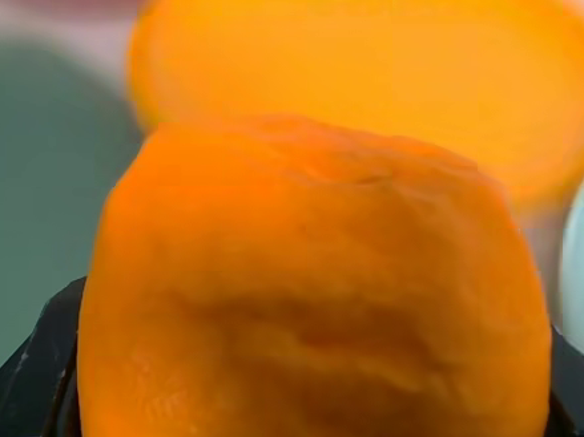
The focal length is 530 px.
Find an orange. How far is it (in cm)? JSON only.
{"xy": [309, 355], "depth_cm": 5.5}
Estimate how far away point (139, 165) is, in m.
0.07
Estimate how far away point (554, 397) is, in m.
0.06
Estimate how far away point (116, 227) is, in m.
0.06
